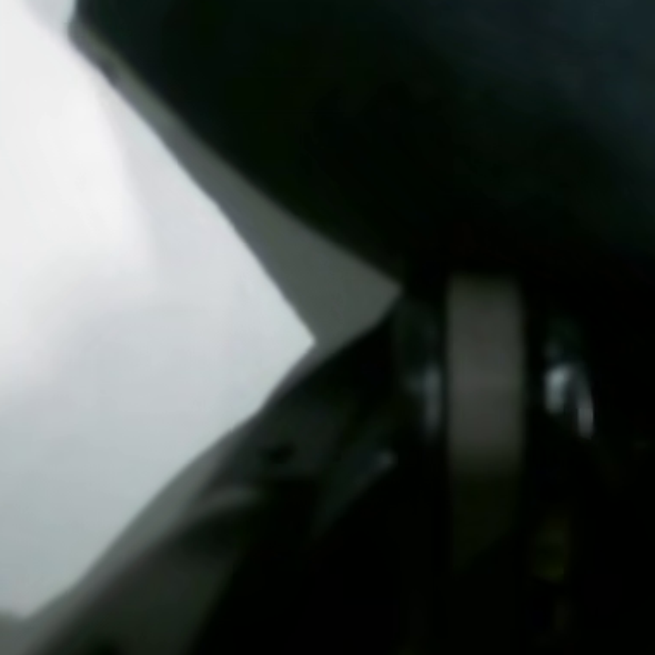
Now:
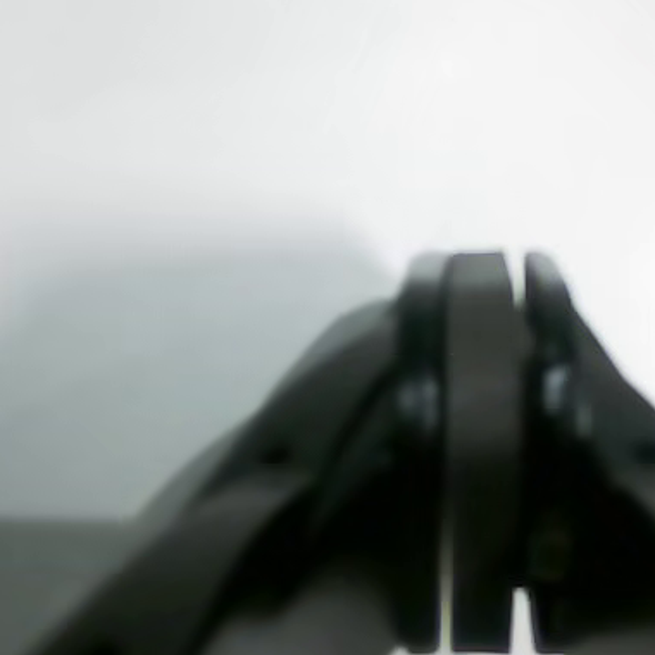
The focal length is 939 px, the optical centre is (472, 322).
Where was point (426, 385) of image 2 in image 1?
on the gripper
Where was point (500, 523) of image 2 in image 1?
on the gripper
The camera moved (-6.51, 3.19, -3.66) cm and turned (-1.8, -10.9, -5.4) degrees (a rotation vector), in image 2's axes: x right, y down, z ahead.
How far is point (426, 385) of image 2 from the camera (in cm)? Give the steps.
In image 1: it moves with the camera, so can't triangulate
Estimated depth: about 9.6 cm
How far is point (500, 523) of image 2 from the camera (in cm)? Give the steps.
In image 1: it moves with the camera, so can't triangulate
Estimated depth: about 9.6 cm
